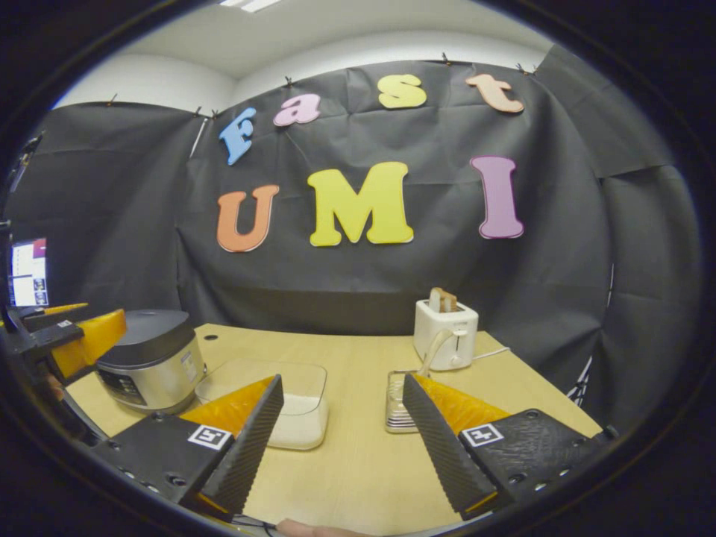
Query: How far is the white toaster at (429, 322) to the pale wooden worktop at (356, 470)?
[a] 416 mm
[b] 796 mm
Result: [a] 416 mm
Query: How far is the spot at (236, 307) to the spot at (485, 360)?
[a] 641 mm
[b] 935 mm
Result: [b] 935 mm
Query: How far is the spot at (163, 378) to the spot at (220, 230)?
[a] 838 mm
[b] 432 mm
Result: [a] 838 mm
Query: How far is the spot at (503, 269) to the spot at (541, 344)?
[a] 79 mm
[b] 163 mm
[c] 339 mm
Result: [c] 339 mm
